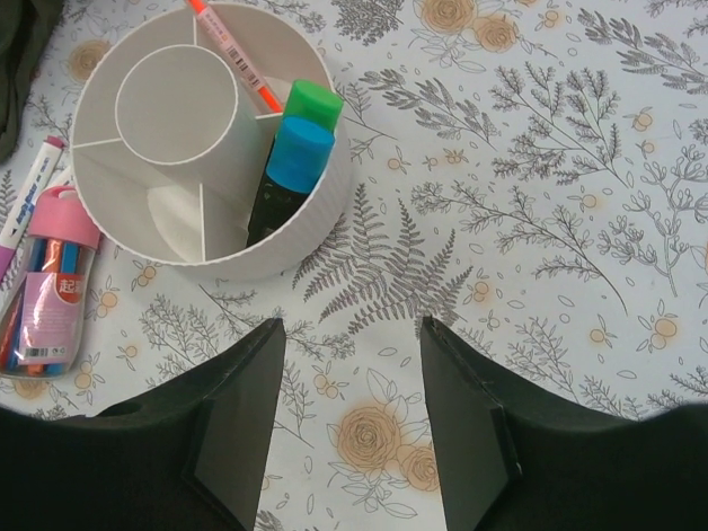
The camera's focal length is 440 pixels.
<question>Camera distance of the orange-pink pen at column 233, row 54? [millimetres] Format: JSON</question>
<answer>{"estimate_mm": 252}</answer>
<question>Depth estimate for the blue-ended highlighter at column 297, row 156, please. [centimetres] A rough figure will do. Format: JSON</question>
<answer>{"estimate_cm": 21}</answer>
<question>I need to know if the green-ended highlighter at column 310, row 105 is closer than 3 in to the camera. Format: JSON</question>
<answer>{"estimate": false}</answer>
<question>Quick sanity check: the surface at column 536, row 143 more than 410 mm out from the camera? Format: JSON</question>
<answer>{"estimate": false}</answer>
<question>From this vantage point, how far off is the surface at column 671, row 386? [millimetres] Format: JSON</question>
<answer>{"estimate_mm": 271}</answer>
